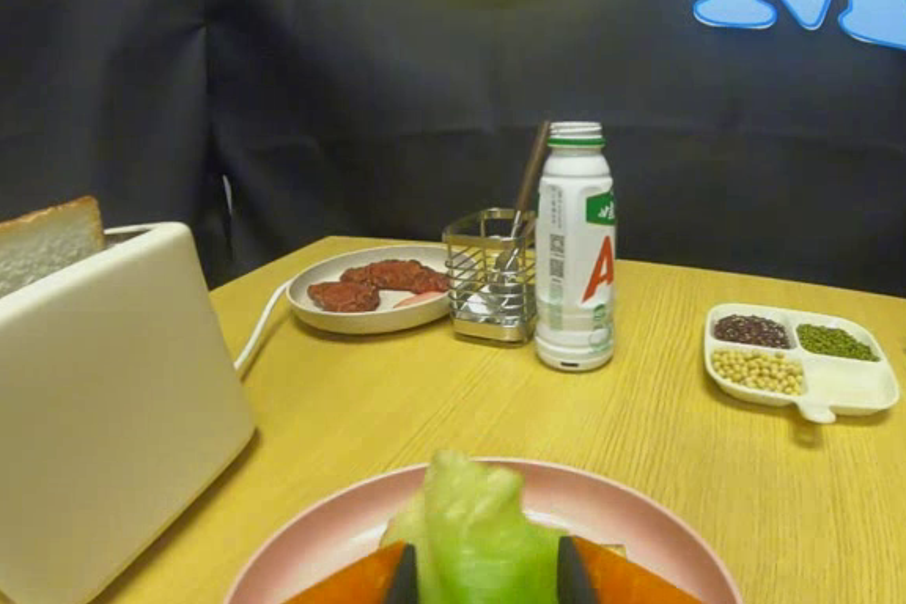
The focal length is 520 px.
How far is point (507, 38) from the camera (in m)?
0.594
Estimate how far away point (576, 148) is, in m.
0.322
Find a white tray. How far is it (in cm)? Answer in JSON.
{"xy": [848, 384], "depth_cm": 31.3}
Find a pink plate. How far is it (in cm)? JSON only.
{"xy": [576, 502], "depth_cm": 23.9}
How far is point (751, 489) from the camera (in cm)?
25.7
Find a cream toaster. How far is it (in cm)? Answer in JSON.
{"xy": [52, 412], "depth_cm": 17.1}
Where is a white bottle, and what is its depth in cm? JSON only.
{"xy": [576, 187], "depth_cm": 32.6}
